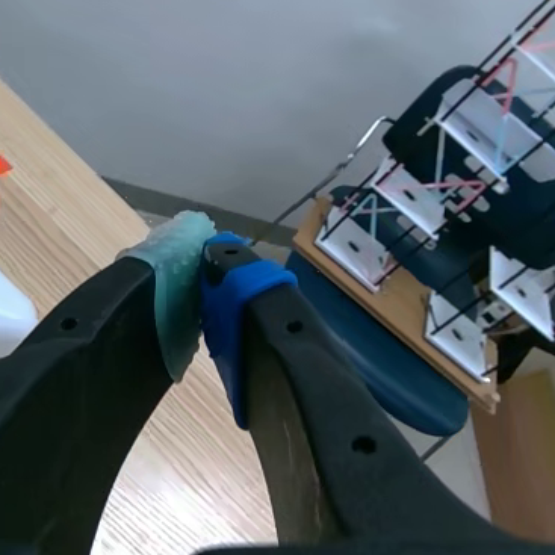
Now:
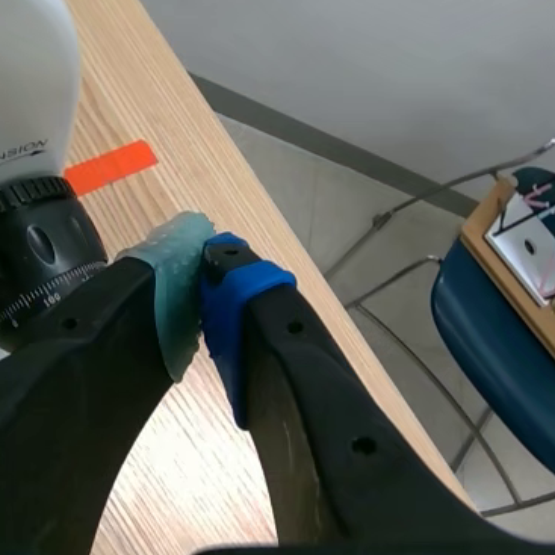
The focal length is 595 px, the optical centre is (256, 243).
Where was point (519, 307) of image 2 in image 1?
[356, 297]
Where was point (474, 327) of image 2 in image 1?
[321, 318]
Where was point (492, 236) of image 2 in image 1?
[320, 242]
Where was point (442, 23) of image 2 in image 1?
[243, 80]
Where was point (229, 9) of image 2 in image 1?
[54, 91]
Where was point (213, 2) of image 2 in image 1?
[39, 86]
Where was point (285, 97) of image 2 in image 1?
[120, 166]
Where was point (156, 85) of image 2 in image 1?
[2, 114]
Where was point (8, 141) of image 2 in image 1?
out of view
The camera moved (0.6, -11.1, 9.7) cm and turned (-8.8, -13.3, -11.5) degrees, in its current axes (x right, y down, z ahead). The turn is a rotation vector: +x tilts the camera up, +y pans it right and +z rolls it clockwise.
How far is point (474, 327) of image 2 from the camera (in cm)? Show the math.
Match in image 1: (321, 318)
Lens distortion: small
With the camera's turn undone = (321, 318) rotated by (8.8, 13.3, 11.5) degrees = (457, 254)
Disparity in y = 254 − 327 = -73 px
Pixels from centre = 254 − 243 = 11 px
Depth = (focal length × move down − pixels from centre × move ahead) / disparity = (595 × (-11.1) − 11 × 9.7) / (-73) = (-6604.5 − 106.7) / (-73) = -6711.2 / (-73) = 91.9 cm
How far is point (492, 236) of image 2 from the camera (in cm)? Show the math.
Match in image 1: (320, 242)
Lens distortion: small
With the camera's turn undone = (320, 242) rotated by (8.8, 13.3, 11.5) degrees = (475, 176)
Disparity in y = 176 − 236 = -60 px
Pixels from centre = 176 − 243 = -67 px
Depth = (focal length × move down − pixels from centre × move ahead) / disparity = (595 × (-11.1) − (-67) × 9.7) / (-60) = (-6604.5 − (-649.9)) / (-60) = -5954.6 / (-60) = 99.2 cm
